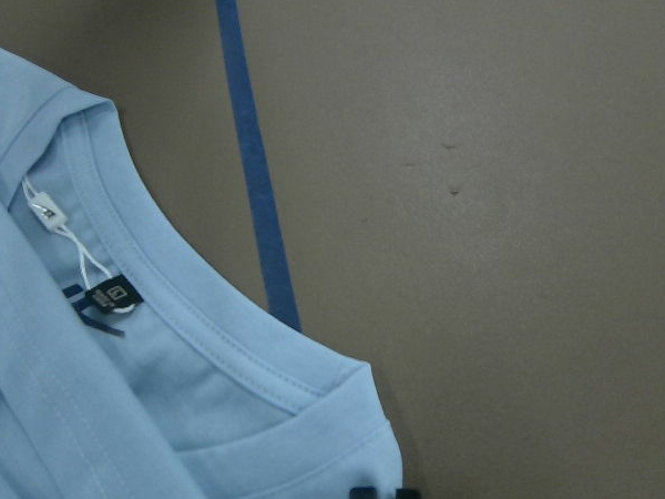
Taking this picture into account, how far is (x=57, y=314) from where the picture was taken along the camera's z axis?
18.3cm

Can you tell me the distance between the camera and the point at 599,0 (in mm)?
233

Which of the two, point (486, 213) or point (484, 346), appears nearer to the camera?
point (484, 346)

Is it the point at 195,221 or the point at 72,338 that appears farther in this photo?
the point at 195,221

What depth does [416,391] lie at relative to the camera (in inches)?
6.66

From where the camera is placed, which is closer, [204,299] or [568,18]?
[204,299]

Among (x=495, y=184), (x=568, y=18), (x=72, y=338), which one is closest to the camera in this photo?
(x=72, y=338)

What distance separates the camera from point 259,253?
7.71 inches

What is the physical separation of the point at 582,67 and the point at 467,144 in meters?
0.065

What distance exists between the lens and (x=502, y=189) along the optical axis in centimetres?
19.7

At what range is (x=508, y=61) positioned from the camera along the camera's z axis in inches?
8.78

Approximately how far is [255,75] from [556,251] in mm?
149

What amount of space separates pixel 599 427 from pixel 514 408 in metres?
0.026

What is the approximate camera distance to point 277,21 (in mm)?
245

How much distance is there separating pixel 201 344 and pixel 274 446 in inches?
1.72

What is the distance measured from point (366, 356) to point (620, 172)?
12.2cm

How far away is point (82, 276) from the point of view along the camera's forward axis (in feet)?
0.648

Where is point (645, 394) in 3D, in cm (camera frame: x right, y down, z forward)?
(10.0, 4.6, 16.3)

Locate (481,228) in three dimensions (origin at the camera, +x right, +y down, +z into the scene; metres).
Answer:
(0.056, -0.008, 0.191)

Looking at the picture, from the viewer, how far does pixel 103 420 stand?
0.165 meters

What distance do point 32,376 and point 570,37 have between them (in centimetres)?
25.4

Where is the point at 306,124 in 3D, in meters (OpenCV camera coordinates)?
(-0.011, -0.053, 0.219)

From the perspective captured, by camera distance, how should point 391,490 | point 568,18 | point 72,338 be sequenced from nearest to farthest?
point 391,490 < point 72,338 < point 568,18
